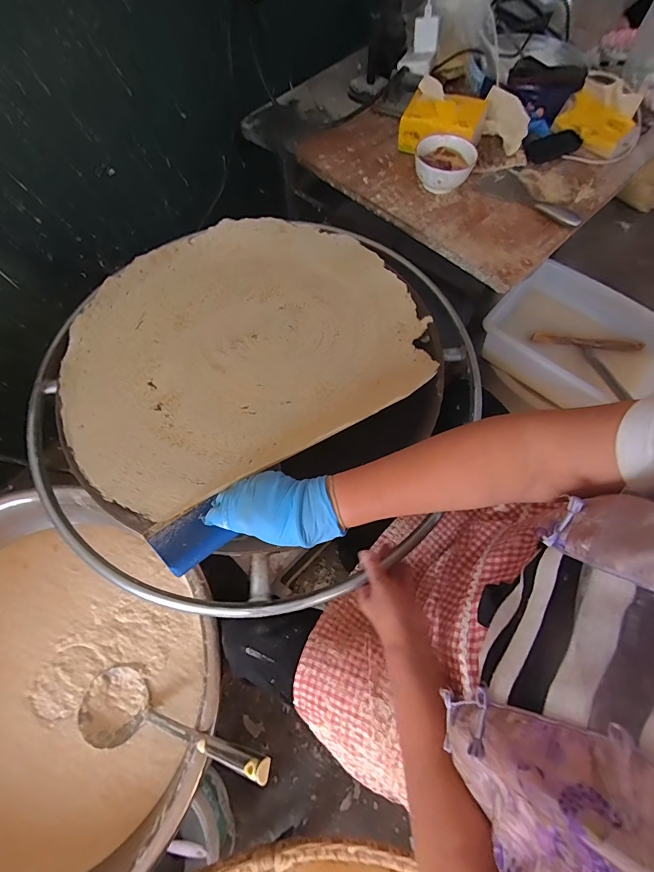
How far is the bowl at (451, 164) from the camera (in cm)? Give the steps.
Edge pixels: (414, 161), (477, 161)
Physical size: about 12.6 cm
Size in the image = 477 - 414 = 63 px
Focal length: about 390 px
Distance = focal length * physical size / size in the image = 390 * 12.6 / 63 = 78.0 cm
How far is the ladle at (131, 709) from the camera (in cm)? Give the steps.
Edge pixels: (78, 714), (271, 759)
Physical size: about 28.1 cm
Size in the image = sqrt((271 - 78)^2 + (759 - 714)^2) = 198 px
Distance = focal length * physical size / size in the image = 390 * 28.1 / 198 = 55.3 cm
